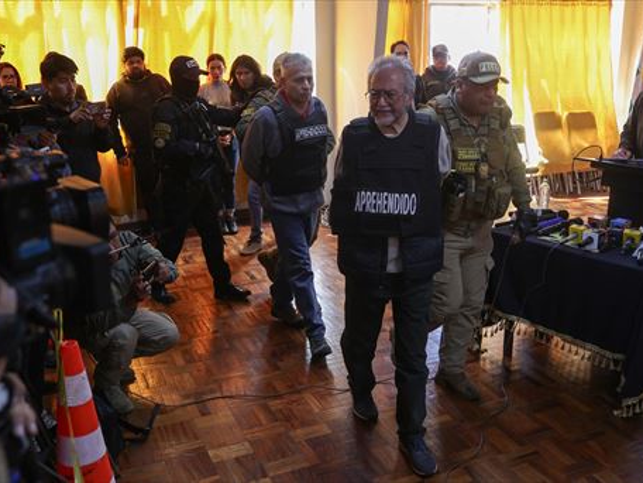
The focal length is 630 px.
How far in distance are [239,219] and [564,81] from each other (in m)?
4.13

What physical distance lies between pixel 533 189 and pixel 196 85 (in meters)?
4.39

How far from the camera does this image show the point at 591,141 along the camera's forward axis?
734cm

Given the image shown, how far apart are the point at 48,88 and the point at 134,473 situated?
202 centimetres

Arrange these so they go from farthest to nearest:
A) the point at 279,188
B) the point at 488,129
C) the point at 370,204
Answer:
the point at 279,188 → the point at 488,129 → the point at 370,204

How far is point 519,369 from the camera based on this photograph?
2976 mm

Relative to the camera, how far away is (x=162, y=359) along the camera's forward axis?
123 inches

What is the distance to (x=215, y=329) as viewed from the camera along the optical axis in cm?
347

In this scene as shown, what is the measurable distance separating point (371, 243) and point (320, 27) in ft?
13.4

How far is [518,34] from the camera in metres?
6.90

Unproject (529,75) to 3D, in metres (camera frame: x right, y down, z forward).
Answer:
(2.31, -1.84, 7.04)

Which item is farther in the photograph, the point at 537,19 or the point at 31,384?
the point at 537,19

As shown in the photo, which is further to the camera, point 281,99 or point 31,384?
point 281,99

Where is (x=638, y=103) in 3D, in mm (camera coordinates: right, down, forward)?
(1753, -762, 3510)

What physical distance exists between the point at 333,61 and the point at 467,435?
167 inches

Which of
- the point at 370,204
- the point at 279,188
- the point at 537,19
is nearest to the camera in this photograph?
the point at 370,204

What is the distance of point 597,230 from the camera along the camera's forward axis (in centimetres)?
271

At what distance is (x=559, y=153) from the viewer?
7.16 m

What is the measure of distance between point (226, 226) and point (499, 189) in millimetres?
3285

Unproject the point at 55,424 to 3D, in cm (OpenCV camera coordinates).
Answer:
(-91, 63, 218)

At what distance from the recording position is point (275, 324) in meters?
3.54

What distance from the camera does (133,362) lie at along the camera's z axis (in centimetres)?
309
